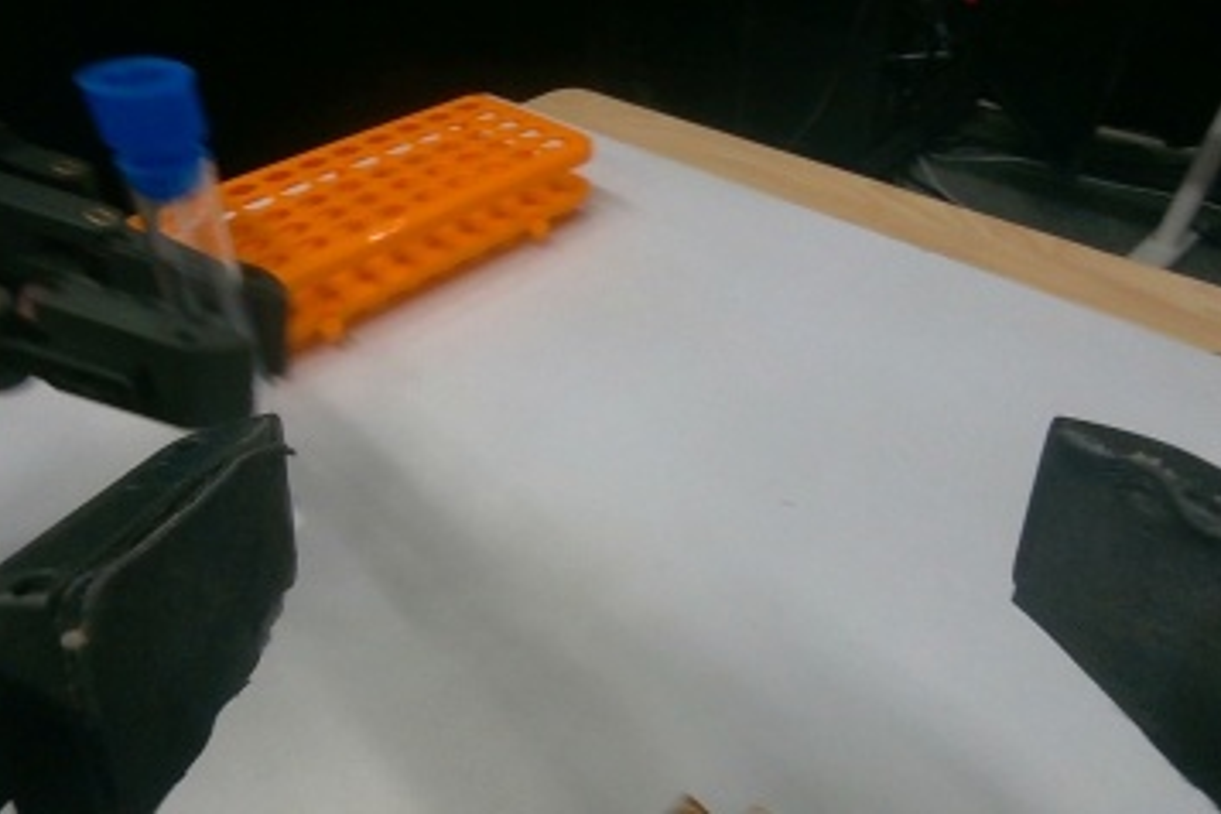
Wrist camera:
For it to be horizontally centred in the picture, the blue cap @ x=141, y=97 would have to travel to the right.
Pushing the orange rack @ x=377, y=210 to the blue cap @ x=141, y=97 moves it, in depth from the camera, closer
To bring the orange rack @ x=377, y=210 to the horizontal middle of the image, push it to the right.
